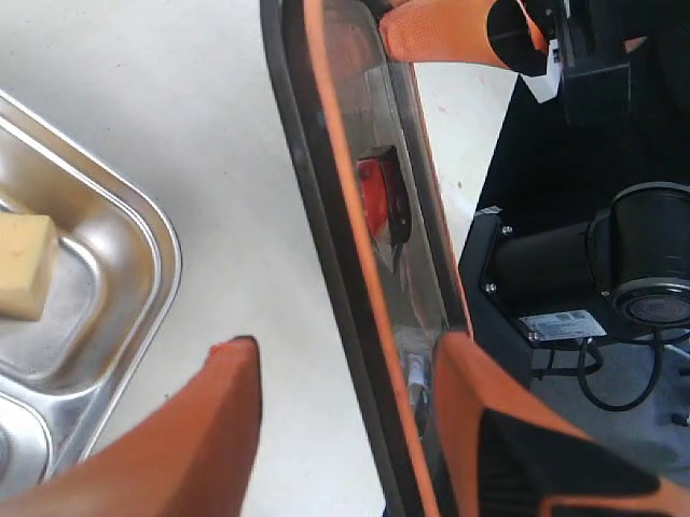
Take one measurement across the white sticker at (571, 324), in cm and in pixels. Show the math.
Real span ≈ 6.2 cm
Edge pixels: (527, 329), (598, 322)
Span in the image = √((598 − 527)² + (329 − 322)²) = 71 px
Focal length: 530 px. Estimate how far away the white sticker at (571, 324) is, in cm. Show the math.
Depth = focal length × real span / span in the image = 530 × 6.2 / 71 = 46.3 cm
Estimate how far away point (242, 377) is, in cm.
9.9
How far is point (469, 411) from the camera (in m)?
0.10
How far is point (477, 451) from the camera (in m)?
0.09
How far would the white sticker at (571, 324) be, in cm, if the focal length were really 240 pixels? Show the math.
Depth = focal length × real span / span in the image = 240 × 6.2 / 71 = 21.0 cm
